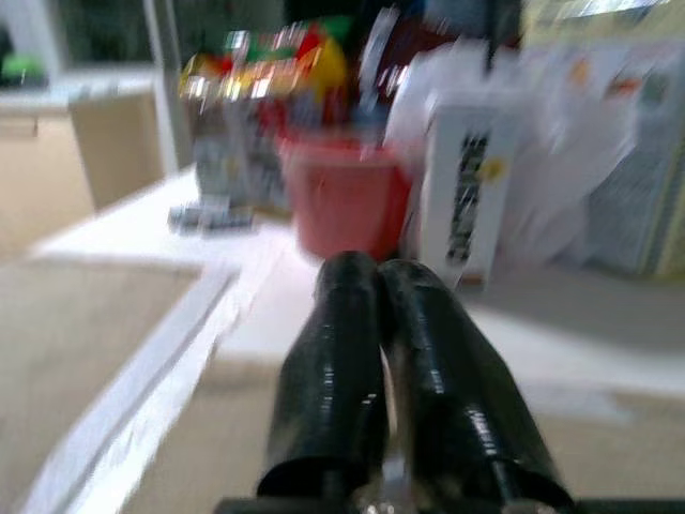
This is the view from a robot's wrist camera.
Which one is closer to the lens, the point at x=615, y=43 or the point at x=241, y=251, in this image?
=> the point at x=615, y=43
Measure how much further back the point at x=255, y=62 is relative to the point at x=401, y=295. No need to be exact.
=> 37 cm
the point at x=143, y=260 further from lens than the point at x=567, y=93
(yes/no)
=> yes
